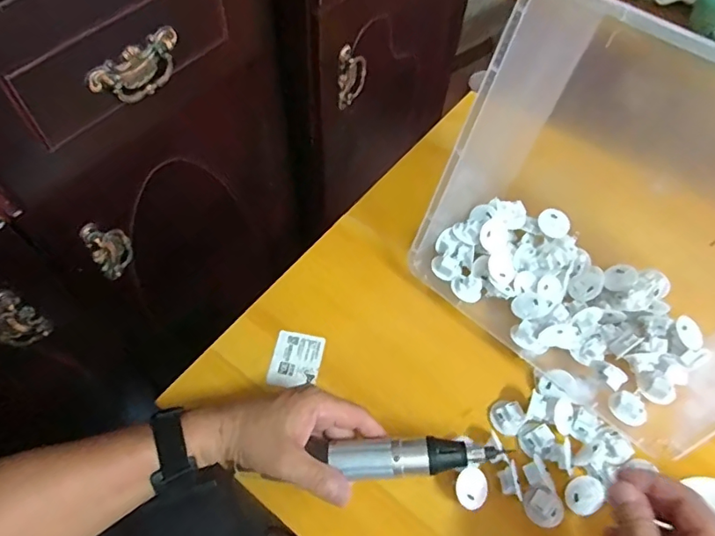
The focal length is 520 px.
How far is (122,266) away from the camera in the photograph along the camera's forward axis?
575 millimetres

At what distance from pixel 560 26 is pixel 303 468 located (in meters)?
0.411

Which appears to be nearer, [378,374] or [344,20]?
[378,374]

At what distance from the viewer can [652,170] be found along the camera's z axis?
0.512 meters

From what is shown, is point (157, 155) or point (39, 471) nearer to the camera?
point (39, 471)

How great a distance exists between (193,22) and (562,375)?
1.551 feet

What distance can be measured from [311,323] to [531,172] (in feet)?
0.957

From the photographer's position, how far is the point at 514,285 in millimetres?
538

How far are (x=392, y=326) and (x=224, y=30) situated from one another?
33.9cm

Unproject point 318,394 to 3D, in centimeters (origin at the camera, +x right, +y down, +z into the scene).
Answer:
(-3.3, 10.7, 43.3)

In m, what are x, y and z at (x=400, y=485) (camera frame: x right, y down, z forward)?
(0.038, 0.195, 0.462)

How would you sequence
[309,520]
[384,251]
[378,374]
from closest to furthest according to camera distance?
[309,520]
[378,374]
[384,251]

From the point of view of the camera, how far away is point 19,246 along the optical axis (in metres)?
0.463

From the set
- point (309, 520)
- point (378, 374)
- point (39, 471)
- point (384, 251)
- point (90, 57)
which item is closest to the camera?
point (39, 471)

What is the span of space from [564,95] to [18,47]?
1.548ft

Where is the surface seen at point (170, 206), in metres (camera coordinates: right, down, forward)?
(-0.222, -0.073, 0.602)

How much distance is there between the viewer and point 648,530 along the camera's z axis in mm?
338

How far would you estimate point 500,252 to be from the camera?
0.535 m

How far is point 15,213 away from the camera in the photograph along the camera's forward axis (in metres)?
0.445

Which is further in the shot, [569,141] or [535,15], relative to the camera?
[569,141]

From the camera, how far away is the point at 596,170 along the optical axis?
54.1 centimetres

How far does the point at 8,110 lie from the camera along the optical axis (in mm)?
386

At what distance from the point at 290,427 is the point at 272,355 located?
12.5 centimetres
